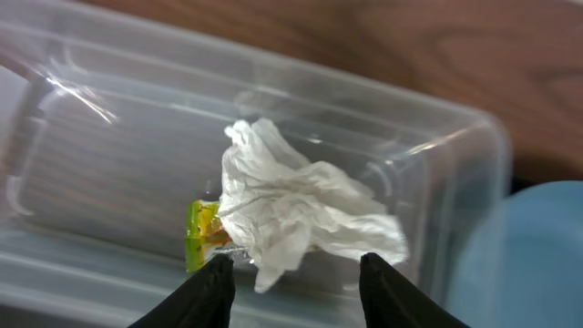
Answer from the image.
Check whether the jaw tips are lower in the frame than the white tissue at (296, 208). yes
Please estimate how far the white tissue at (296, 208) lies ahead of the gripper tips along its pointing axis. 8.7 cm
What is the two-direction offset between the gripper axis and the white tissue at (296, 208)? right: 0.3 cm / down: 3.6 cm
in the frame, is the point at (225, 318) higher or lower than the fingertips lower
